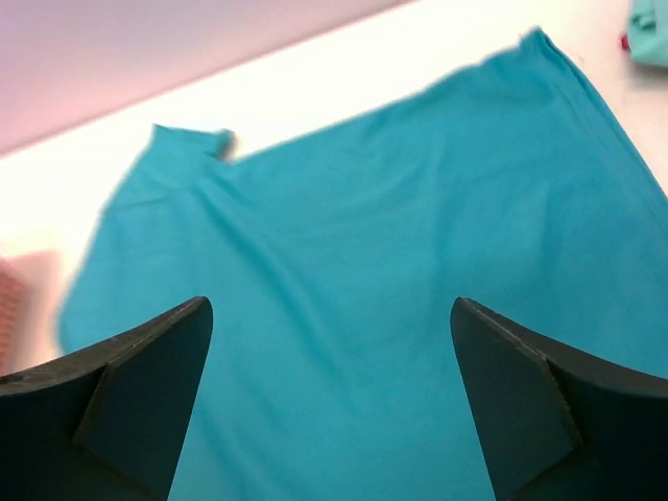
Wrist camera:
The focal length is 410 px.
Is the distance from the camera to the surface at x=498, y=216 smaller than the distance from the camera to the surface at x=588, y=480? Yes or no?
no

What margin of depth does the surface at x=318, y=234 have over the surface at x=97, y=346?
around 29.3 cm

Can you see whether the surface at x=320, y=89 or the surface at x=550, y=297 is farther from the camera?
the surface at x=320, y=89

please estimate depth for the surface at x=574, y=158
around 33.9 cm

what's the real distance the surface at x=574, y=158 to the surface at x=97, y=346
around 36.8 cm

Straight-line distance, the surface at x=320, y=89 to the surface at x=588, y=480?
around 47.3 cm

